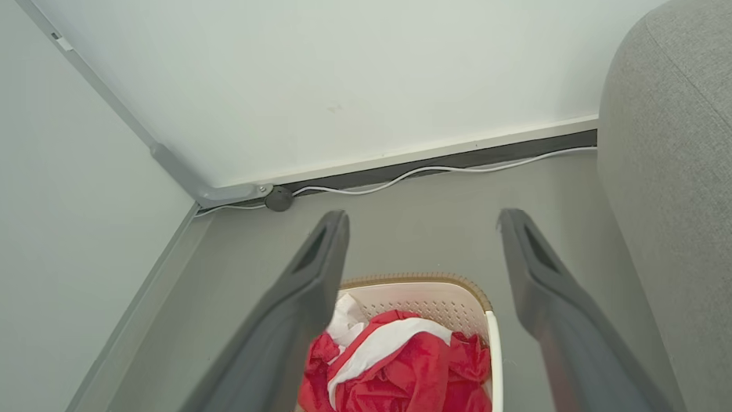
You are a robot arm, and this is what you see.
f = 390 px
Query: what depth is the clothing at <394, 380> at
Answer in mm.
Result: 412
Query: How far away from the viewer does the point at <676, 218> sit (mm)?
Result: 256
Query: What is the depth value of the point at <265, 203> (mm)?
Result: 826
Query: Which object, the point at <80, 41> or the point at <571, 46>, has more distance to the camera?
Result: point at <80, 41>
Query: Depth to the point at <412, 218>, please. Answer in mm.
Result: 676
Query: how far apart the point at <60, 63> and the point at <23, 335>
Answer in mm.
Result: 416
